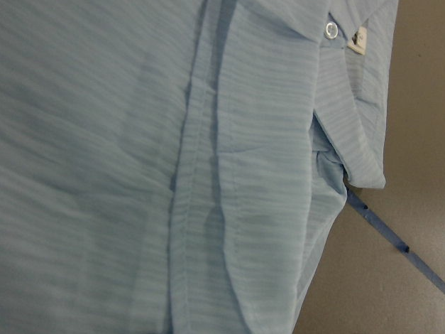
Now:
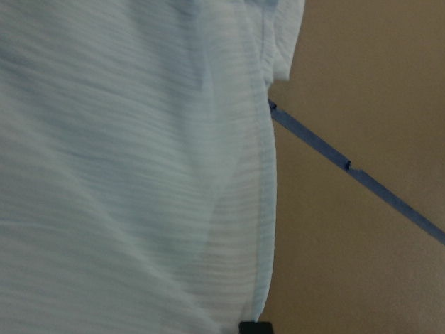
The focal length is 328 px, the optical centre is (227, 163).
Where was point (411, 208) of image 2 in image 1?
[441, 280]
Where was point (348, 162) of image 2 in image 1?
[407, 248]
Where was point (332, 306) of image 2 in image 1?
out of view
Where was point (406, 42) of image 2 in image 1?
[441, 135]
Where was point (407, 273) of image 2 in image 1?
out of view
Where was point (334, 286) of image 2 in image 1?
out of view
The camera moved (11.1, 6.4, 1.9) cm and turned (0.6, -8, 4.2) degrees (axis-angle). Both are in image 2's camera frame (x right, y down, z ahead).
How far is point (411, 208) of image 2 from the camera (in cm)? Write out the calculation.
Same point in image 1: (441, 280)
Lens distortion: small
Without the rotation = (441, 280) rotated by (-0.6, 8, -4.2) degrees = (524, 278)
Parallax in x = 524 - 411 = 113 px
Pixels from centre = 524 - 227 = 297 px
Depth = (focal length * move right - pixels from centre * move ahead) / parallax = (328 * 11.1 - 297 * 1.9) / 113 = (3640.8 - 564.3) / 113 = 3076.5 / 113 = 27.2 cm
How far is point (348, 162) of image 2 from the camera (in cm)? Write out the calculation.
Same point in image 1: (407, 248)
Lens distortion: small
Without the rotation = (407, 248) rotated by (-0.6, 8, -4.2) degrees = (479, 243)
Parallax in x = 479 - 348 = 131 px
Pixels from centre = 479 - 227 = 252 px
Depth = (focal length * move right - pixels from centre * move ahead) / parallax = (328 * 11.1 - 252 * 1.9) / 131 = (3640.8 - 478.8) / 131 = 3162 / 131 = 24.1 cm
